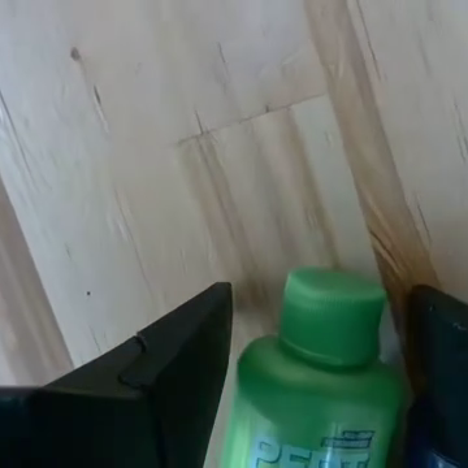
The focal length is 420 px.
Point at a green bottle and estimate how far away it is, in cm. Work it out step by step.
Pixel: (323, 371)
Edges: (238, 367), (390, 367)
Apparent span = 390 - 238 = 152 px
Real span ≈ 3.3 cm
Distance = focal length · real span / apparent span = 420 · 3.3 / 152 = 9.1 cm
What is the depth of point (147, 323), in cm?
10.6
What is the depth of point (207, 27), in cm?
9.1
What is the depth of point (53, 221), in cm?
10.2
